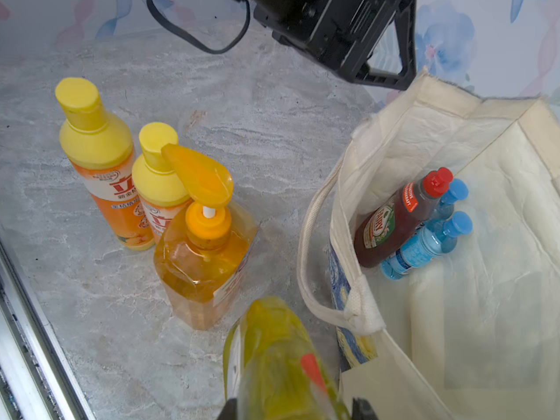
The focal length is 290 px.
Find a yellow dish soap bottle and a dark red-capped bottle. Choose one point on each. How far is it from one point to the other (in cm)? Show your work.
Yellow dish soap bottle: pixel (207, 239), depth ≈ 22.8 cm
Dark red-capped bottle: pixel (395, 220), depth ≈ 41.8 cm
Offset across the image ≈ 20.5 cm
Depth offset = 41.8 - 22.8 = 19.0 cm
Total distance = √(offset across the image² + depth offset²) = √(20.5² + 19.0²) = 28.0 cm
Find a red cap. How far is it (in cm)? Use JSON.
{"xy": [439, 178], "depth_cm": 35.8}
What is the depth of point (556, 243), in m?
0.335
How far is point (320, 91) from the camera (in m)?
0.651
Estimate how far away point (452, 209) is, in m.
0.439
